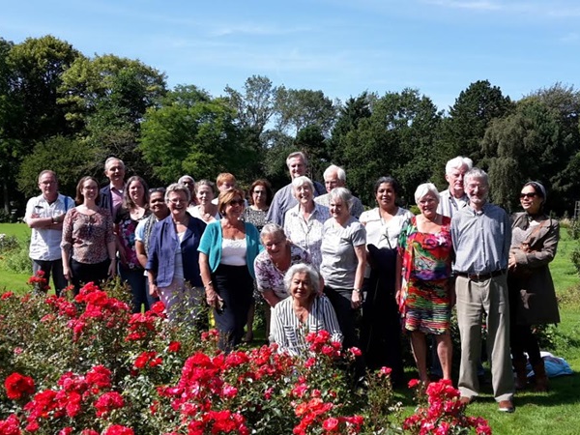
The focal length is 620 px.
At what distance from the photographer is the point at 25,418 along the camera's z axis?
9.82 feet

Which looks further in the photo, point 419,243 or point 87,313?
point 419,243

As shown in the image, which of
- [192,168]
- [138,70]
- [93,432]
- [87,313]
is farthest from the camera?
[138,70]

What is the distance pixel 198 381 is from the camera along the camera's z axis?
2755 millimetres

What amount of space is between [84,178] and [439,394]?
4.60m

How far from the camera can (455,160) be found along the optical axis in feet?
17.3

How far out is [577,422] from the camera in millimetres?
4593

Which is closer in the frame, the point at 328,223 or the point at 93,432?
the point at 93,432

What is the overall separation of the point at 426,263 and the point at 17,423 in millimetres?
3203

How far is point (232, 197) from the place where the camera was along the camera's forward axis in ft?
16.9

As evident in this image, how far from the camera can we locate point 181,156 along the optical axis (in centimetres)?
4230

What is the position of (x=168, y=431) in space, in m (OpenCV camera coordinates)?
(-0.53, 0.94, 2.73)

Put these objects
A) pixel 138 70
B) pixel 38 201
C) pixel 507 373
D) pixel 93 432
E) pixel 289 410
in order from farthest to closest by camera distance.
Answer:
pixel 138 70
pixel 38 201
pixel 507 373
pixel 289 410
pixel 93 432

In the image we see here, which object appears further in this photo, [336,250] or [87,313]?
[336,250]

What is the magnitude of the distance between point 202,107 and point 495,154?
2021 cm

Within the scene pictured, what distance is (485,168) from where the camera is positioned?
39.8m

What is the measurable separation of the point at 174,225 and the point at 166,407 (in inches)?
116

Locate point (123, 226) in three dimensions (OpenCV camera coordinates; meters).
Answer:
(-1.72, 0.09, 6.39)

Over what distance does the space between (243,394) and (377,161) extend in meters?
48.1

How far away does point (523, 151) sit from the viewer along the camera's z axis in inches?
1513

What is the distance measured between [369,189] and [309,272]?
4534cm

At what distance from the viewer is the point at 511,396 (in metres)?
4.75

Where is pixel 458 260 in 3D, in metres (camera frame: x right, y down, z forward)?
(1.29, 0.33, 4.73)
